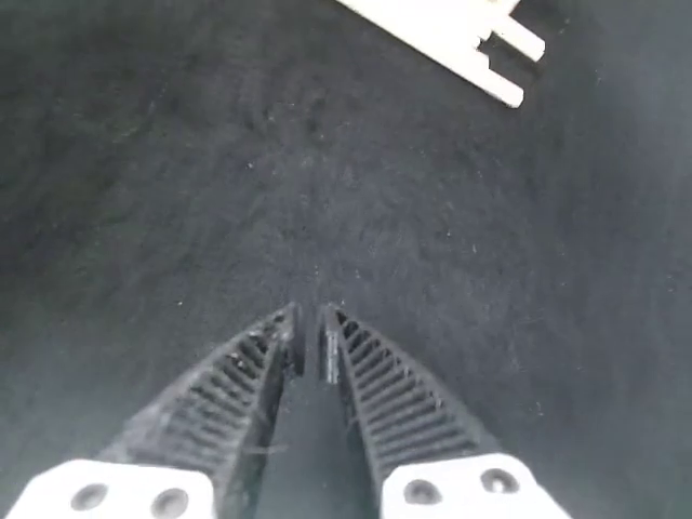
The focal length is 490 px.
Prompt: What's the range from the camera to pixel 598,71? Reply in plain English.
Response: Approximately 215 mm.

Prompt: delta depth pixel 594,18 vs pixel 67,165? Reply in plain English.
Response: Pixel 594,18 is farther by 62 mm.

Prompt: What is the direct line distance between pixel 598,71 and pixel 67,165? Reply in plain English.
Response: 214 mm or so.

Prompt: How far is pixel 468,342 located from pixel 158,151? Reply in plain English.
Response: Close to 126 mm.

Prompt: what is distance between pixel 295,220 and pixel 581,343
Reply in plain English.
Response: Roughly 116 mm in a straight line.

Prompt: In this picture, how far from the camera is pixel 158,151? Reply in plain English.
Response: Around 166 mm.

